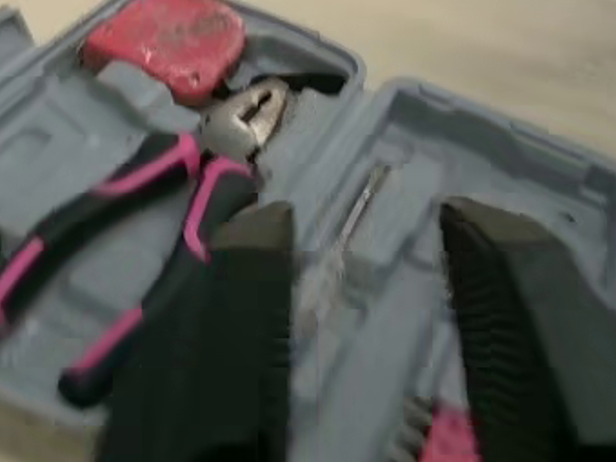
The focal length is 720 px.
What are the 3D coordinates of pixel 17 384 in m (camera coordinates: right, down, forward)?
(-0.081, 0.043, 0.204)

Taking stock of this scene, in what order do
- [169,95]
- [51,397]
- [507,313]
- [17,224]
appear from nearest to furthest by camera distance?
[507,313] → [51,397] → [17,224] → [169,95]

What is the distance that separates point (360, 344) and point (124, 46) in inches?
6.32

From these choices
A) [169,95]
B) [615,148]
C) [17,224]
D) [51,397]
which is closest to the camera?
[51,397]

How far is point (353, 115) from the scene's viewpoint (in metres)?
0.294

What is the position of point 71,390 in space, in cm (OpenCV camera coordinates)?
(-6.5, 4.3, 20.2)

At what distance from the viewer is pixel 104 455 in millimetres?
62

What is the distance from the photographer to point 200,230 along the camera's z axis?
0.244m

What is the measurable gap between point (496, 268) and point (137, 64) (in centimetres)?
24.7

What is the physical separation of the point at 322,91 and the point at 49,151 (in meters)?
0.118

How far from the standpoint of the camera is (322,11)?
1.222ft

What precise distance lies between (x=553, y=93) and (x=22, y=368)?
0.273 metres

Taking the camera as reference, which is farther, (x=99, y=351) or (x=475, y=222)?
(x=99, y=351)

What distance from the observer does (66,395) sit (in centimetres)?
20.3

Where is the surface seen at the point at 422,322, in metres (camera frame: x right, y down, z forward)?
(0.037, 0.030, 0.237)

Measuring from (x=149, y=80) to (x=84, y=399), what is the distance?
0.137 m

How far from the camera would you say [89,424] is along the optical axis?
201 millimetres

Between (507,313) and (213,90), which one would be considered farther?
(213,90)

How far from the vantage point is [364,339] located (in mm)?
231

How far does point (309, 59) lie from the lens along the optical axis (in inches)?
12.60

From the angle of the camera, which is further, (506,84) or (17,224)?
(506,84)

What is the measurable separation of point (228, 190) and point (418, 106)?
0.324 feet

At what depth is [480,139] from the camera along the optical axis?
305 millimetres
